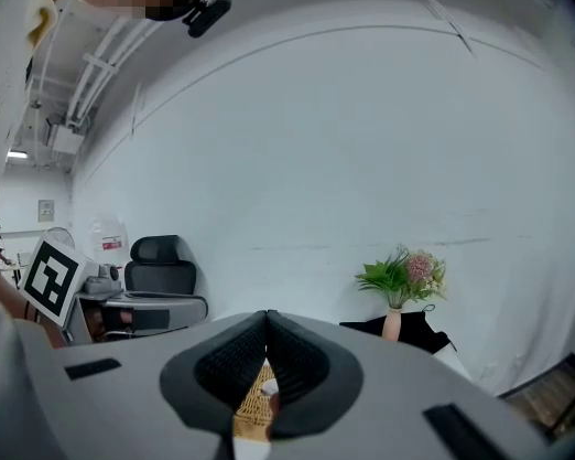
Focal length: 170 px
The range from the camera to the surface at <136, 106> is 974 mm.
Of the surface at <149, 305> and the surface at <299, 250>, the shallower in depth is the surface at <149, 305>.
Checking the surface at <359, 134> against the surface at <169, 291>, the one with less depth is the surface at <359, 134>.
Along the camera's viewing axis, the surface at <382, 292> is 560 mm out.
